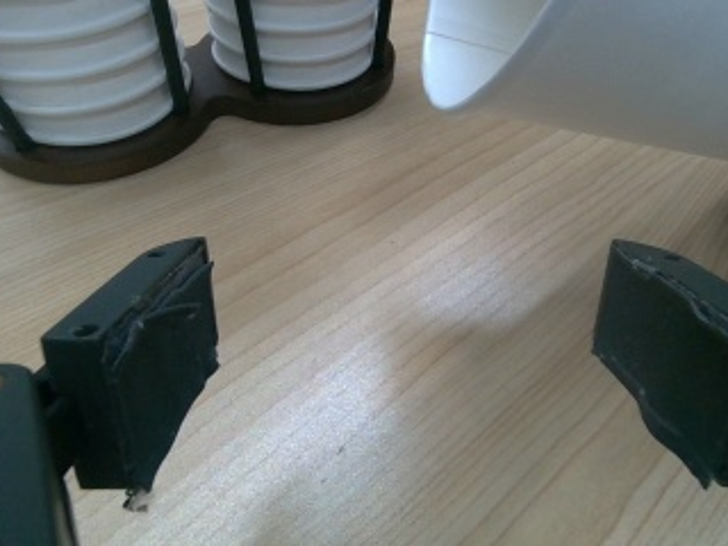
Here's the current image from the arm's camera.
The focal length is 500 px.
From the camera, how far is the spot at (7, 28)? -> 17.2 centimeters.
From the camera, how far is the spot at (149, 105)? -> 21.3 centimeters.
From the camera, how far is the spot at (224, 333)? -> 17.0 centimeters.
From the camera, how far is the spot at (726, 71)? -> 9.3 centimeters.
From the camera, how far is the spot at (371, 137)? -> 24.2 centimeters.
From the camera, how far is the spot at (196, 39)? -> 29.5 centimeters.
